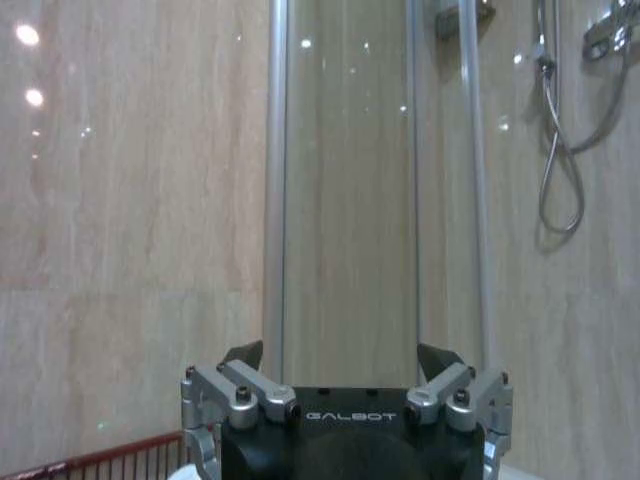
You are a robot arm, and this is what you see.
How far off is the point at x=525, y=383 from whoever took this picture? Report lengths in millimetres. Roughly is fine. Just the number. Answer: 1068
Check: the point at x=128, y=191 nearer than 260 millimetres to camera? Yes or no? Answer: No.
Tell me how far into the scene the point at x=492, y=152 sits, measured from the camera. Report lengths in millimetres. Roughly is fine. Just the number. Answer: 1126
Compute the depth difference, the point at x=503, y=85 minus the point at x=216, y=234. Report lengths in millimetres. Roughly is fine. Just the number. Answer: 545
